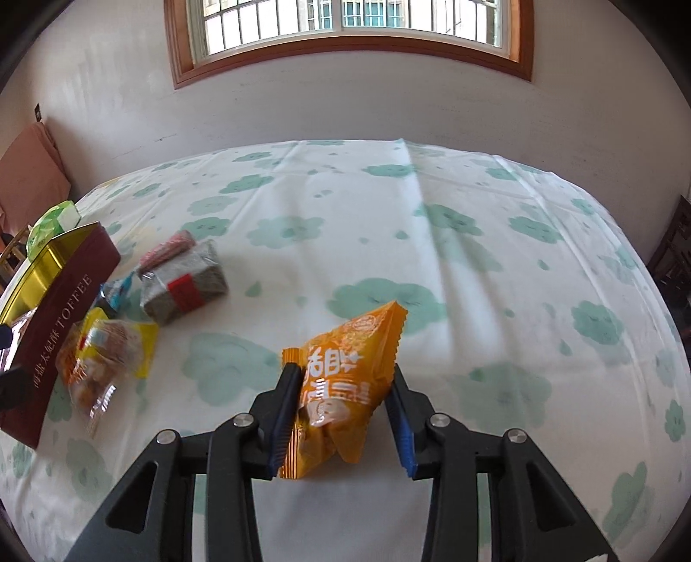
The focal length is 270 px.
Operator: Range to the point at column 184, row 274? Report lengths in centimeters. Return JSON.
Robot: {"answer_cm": 14.9}
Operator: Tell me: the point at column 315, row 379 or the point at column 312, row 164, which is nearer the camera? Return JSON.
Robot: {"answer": "point at column 315, row 379"}
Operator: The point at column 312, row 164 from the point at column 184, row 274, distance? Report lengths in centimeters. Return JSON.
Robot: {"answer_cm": 24.4}
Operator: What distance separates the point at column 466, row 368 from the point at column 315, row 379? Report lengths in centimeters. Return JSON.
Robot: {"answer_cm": 8.8}
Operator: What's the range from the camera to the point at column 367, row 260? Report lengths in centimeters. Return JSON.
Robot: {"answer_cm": 18.8}
